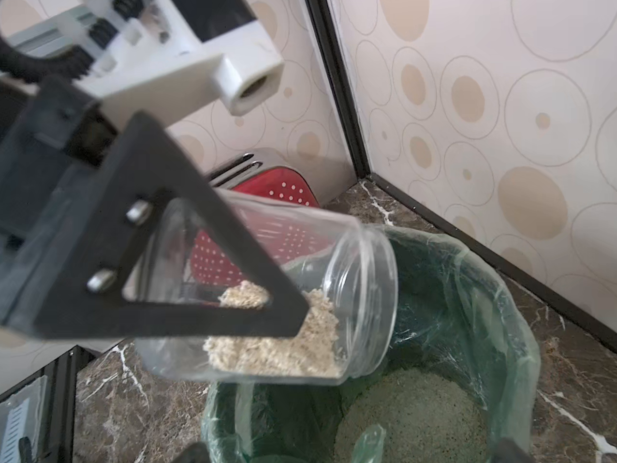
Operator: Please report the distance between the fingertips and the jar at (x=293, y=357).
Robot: 58 mm
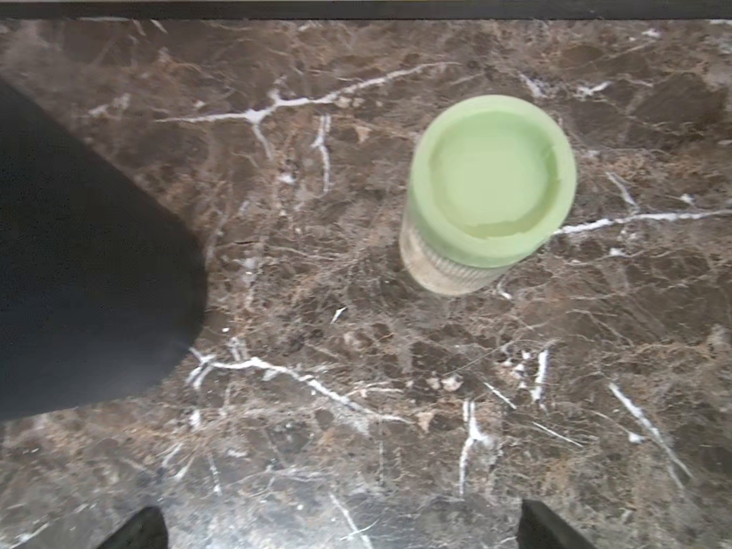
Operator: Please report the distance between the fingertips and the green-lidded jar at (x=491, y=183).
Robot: 162 mm
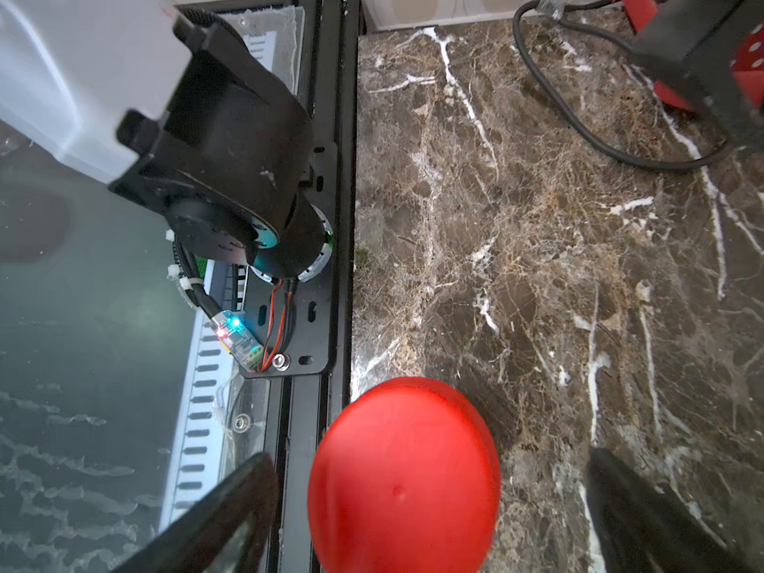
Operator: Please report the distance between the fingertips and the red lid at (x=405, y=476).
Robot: 15 mm
